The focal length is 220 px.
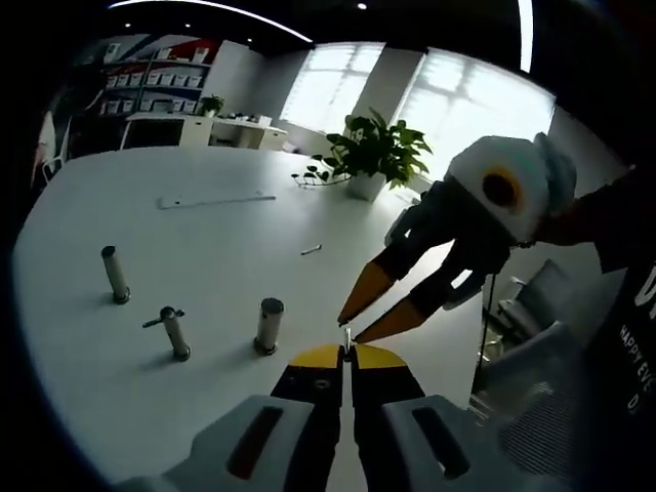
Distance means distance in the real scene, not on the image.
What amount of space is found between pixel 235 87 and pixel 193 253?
5.607 meters

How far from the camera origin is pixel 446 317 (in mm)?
364

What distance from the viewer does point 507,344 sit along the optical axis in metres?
1.346

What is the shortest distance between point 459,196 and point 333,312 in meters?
0.212

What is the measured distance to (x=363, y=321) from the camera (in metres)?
0.287

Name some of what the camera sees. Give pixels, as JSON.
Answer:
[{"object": "cotter pin", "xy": [347, 338]}]

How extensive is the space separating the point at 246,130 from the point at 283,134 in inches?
29.79

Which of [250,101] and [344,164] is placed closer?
[344,164]

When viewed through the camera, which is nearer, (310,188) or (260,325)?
(260,325)

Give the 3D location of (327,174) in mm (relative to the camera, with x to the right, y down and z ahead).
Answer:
(-48, -249, 689)

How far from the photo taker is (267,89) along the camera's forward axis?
375.1 centimetres

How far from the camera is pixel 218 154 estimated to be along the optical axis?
71.9 centimetres

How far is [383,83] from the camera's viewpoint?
87.93 inches

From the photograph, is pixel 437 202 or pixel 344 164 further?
pixel 344 164

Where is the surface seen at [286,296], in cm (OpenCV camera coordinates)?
(-7.2, 6.1, 27.3)

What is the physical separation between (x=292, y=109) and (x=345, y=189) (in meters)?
3.671

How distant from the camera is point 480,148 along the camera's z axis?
3.79 inches

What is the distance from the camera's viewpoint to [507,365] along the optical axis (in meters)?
0.219
